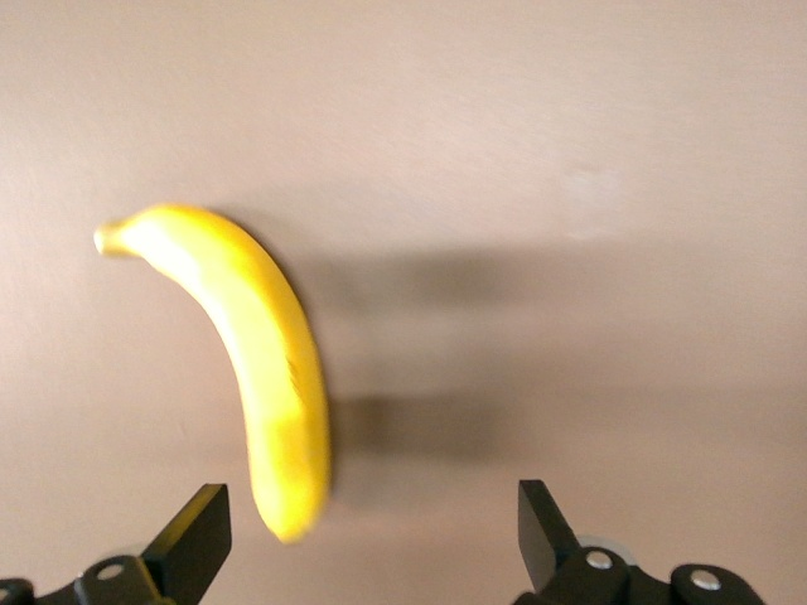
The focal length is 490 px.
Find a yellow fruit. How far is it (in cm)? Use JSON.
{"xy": [194, 246], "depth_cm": 23.3}
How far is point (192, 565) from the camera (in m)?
0.123
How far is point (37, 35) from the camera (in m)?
0.245
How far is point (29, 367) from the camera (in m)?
0.289
